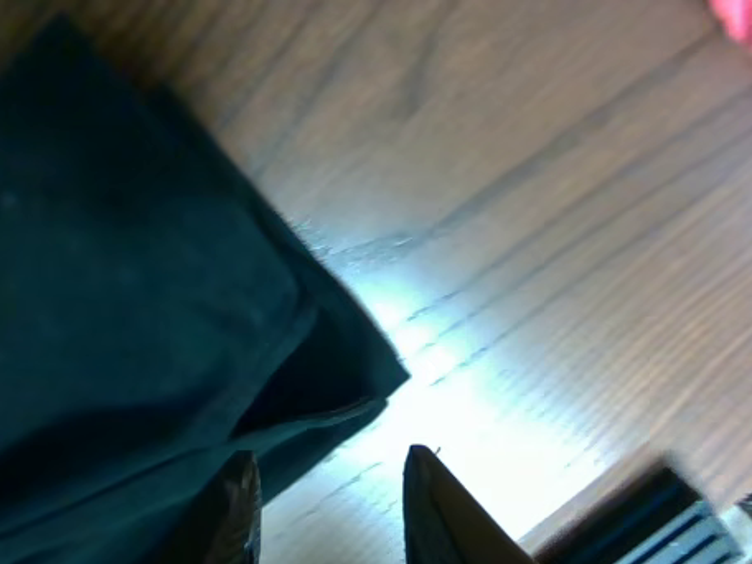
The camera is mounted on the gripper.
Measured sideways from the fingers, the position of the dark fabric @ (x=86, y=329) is 0.073 metres to the left.
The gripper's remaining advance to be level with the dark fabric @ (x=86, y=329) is 0.068 metres.
